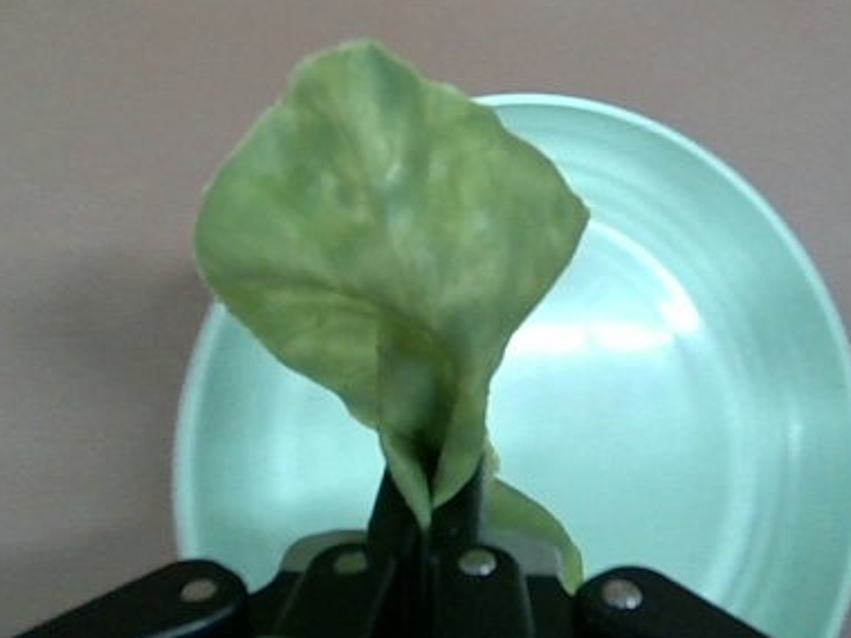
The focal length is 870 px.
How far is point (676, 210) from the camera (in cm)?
27.4
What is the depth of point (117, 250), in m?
0.235
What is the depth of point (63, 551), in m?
0.216
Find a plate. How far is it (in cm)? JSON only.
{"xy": [674, 405], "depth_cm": 27.1}
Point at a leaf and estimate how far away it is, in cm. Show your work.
Pixel: (385, 232)
Endpoints: (248, 135), (502, 356)
Size in the image = √((502 - 248)² + (356 - 135)²) = 337 px
Real size ≈ 6.0 cm
Depth = focal length · real size / size in the image = 870 · 6.0 / 337 = 15.5 cm
